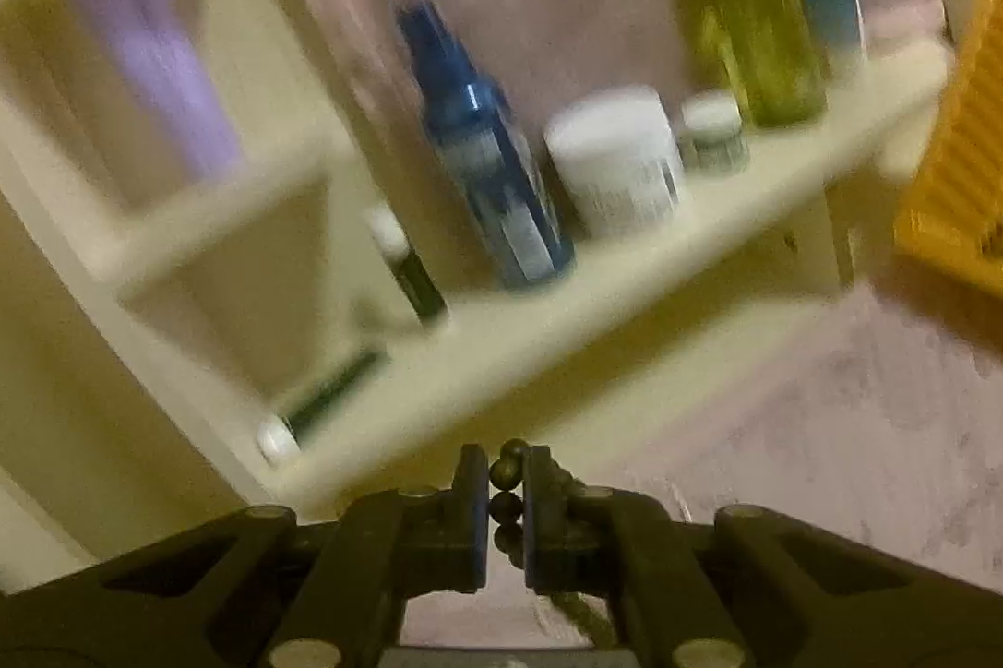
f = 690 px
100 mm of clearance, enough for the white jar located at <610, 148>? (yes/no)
Yes
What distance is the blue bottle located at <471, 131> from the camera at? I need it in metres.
I'd estimate 0.292 m.
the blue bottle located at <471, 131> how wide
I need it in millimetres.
roughly 35 mm
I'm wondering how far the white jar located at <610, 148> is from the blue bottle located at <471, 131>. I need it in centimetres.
Roughly 6.5 cm in a straight line.
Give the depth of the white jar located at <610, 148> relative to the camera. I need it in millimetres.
Depth: 310 mm.
